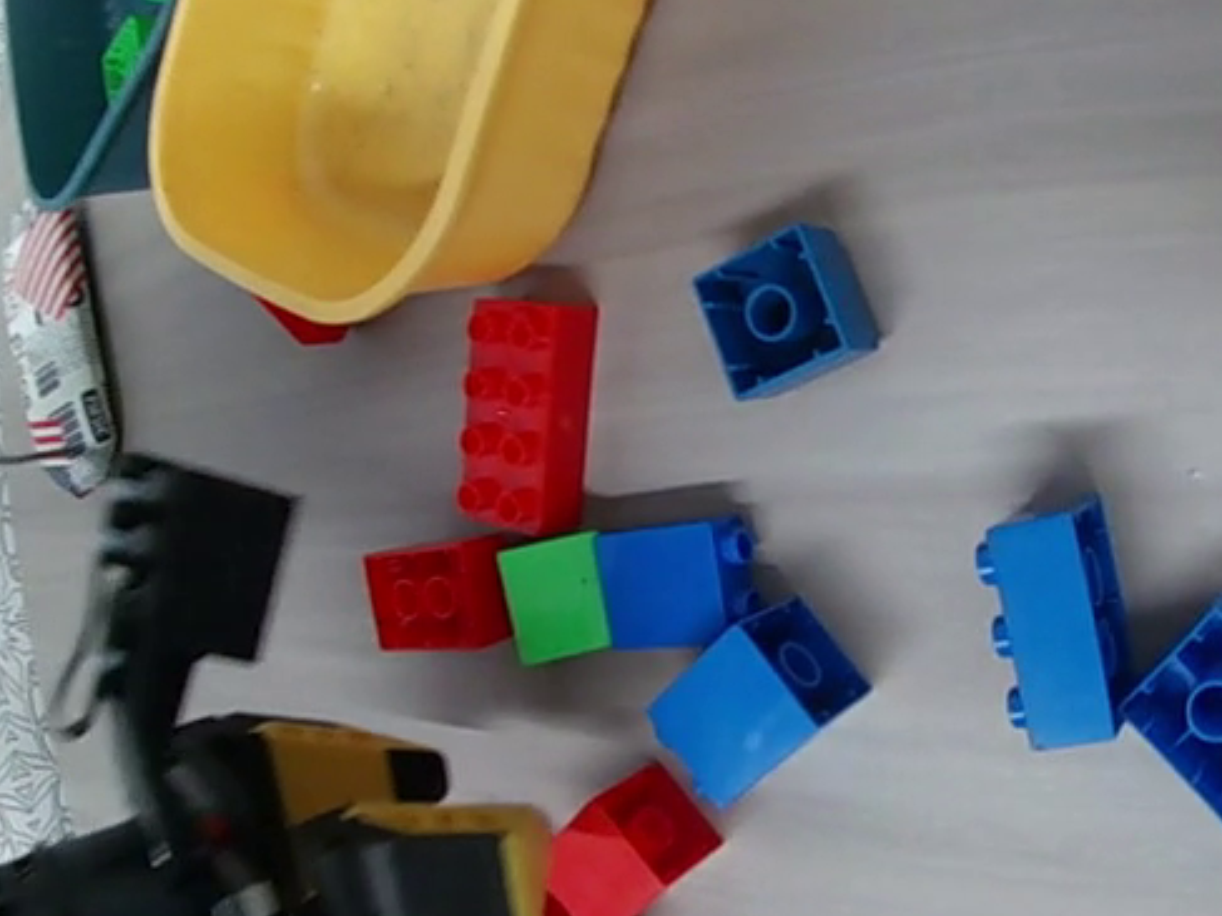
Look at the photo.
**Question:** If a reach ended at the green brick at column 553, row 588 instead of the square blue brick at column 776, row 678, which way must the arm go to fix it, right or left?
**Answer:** Right.

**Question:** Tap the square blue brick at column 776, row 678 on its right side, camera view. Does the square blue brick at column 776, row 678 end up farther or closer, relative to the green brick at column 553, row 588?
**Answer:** Closer.

